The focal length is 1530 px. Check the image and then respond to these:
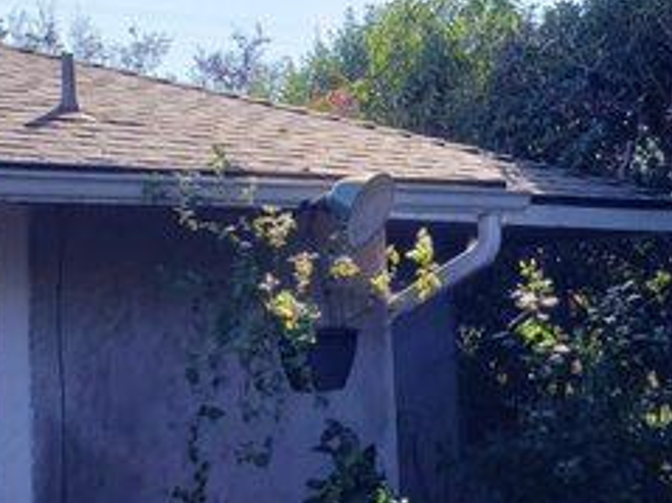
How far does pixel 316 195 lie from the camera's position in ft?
23.9

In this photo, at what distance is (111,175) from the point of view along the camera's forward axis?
252 inches

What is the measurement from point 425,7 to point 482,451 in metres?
5.90

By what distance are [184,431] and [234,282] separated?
3.04ft

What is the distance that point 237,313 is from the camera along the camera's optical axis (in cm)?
674

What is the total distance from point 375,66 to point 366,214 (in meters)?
6.94

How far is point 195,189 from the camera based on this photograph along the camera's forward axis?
21.8 feet

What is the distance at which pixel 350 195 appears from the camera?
6816mm

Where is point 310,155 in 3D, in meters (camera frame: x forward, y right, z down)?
(8.03, -0.13, -0.50)

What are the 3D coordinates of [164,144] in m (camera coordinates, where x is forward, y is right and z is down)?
(7.28, -0.81, -0.51)

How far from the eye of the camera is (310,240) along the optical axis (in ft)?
25.5

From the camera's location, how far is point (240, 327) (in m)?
6.70

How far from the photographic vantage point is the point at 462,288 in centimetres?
1069

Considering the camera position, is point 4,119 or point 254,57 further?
point 254,57

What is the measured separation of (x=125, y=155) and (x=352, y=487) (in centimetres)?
177

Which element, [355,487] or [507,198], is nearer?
[355,487]

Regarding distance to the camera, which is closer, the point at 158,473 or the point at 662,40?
the point at 158,473

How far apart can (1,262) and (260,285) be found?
110 cm

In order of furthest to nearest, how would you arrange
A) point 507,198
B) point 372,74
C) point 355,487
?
point 372,74, point 507,198, point 355,487

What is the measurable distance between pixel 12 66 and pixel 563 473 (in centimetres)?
396

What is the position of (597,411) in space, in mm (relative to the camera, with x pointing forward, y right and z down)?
(8269, 1417, 867)

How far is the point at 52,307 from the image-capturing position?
6.73 meters

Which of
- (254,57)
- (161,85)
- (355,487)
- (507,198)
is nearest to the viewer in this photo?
(355,487)
